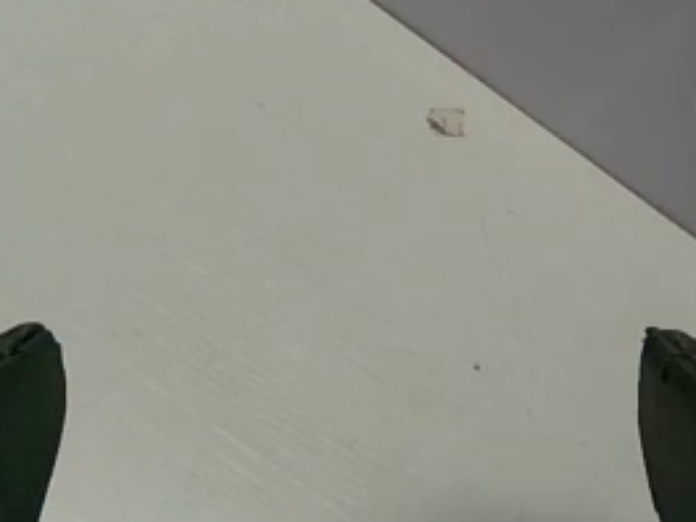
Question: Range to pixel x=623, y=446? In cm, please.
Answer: 58 centimeters.

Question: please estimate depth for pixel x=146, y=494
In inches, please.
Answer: 18 inches.

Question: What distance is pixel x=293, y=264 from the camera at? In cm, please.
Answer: 54 centimeters.

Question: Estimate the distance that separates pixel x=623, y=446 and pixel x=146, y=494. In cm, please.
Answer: 27 centimeters.

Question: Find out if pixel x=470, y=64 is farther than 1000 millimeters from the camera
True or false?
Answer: False.

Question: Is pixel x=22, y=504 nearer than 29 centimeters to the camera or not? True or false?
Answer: True.

